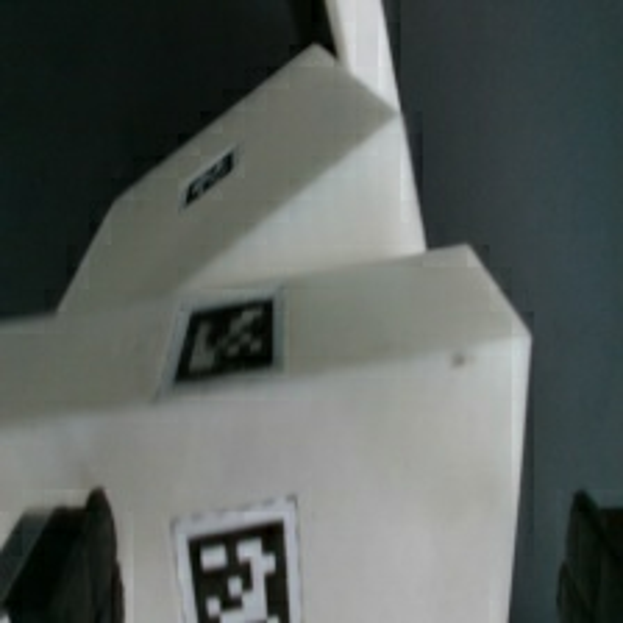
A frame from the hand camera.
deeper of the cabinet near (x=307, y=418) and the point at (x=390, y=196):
the point at (x=390, y=196)
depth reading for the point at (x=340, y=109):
15 centimetres
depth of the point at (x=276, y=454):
9 centimetres
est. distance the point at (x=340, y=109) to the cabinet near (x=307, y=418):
8 centimetres
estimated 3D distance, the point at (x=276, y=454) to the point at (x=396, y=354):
3 centimetres
